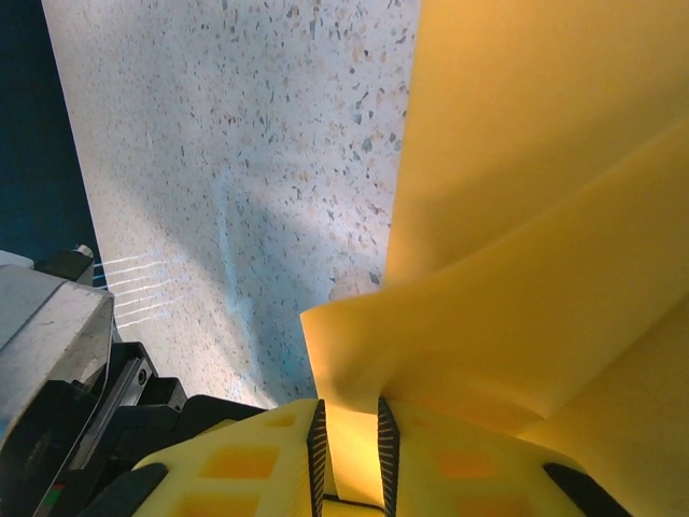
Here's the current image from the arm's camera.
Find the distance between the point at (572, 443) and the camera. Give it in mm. 79 mm
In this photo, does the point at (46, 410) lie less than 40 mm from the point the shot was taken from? no
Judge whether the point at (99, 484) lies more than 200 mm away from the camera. no
